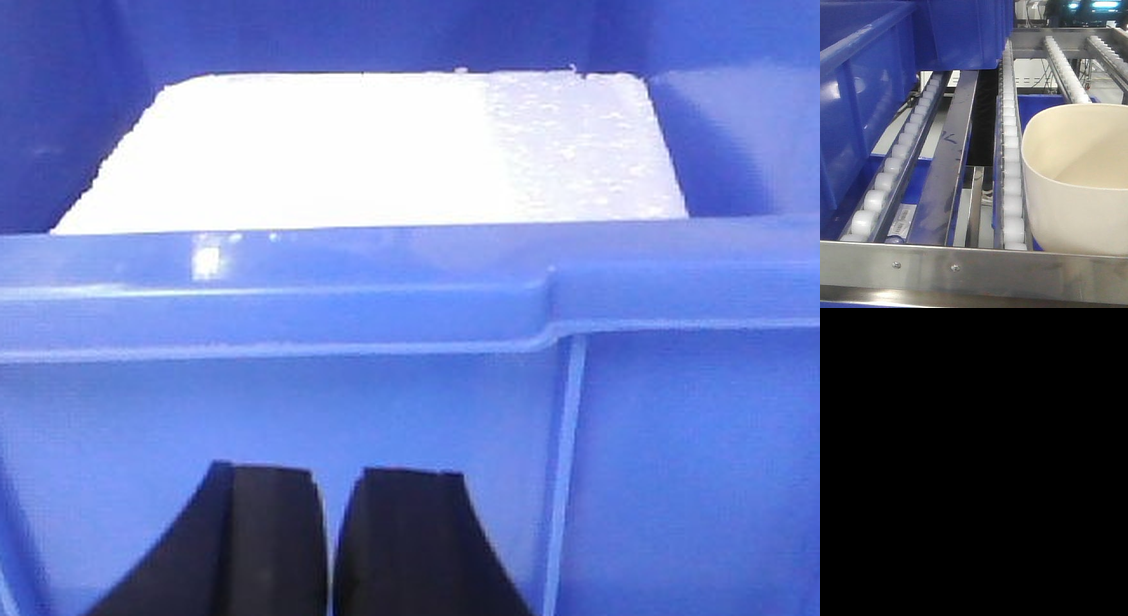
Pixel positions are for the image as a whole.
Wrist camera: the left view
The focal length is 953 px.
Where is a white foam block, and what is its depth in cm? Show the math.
Position in the image: (378, 155)
Endpoints: (108, 155), (664, 141)
Span in pixels = √((664 − 108)² + (155 − 141)²) = 556 px
Physical span ≈ 24.4 cm
Distance = focal length × physical span ÷ span in pixels = 953 × 24.4 ÷ 556 = 41.8 cm
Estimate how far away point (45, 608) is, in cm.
25.1
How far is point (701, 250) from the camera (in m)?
0.17
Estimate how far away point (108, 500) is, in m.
0.23
